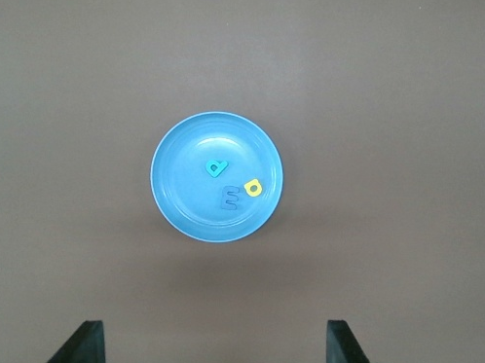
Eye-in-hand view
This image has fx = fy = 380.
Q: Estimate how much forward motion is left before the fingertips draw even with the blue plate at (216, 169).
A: About 16.6 in, forward only.
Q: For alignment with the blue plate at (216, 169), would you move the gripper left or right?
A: left
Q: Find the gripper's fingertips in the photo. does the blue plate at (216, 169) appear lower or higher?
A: In the photo, the blue plate at (216, 169) appears higher than the gripper's fingertips.
